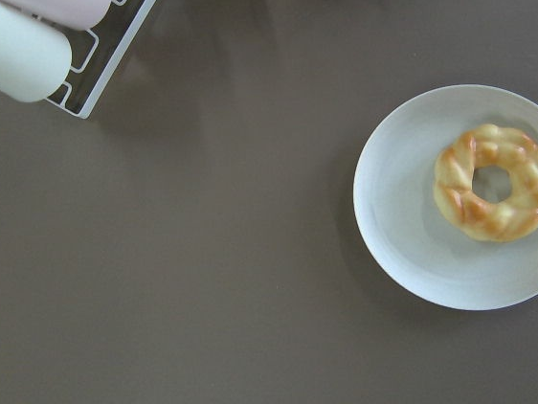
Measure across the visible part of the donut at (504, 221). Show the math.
True size: about 10.1 cm
Edge pixels: (457, 227), (531, 139)
Size in the image = sqrt((531 - 457)^2 + (227 - 139)^2) = 115 px
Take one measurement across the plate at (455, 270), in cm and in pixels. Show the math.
True size: about 20.0 cm
Edge pixels: (472, 85), (472, 309)
Size in the image = 309 - 85 = 224 px
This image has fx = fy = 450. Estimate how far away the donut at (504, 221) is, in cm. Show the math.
Depth = focal length * true size / size in the image = 450 * 10.1 / 115 = 39.5 cm
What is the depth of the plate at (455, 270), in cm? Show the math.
Depth = focal length * true size / size in the image = 450 * 20.0 / 224 = 40.2 cm
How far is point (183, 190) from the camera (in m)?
0.455
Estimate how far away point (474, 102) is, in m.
0.410
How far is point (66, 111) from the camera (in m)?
0.484
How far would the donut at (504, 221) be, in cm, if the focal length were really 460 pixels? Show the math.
Depth = focal length * true size / size in the image = 460 * 10.1 / 115 = 40.4 cm
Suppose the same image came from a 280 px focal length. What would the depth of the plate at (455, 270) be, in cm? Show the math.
Depth = focal length * true size / size in the image = 280 * 20.0 / 224 = 25.0 cm
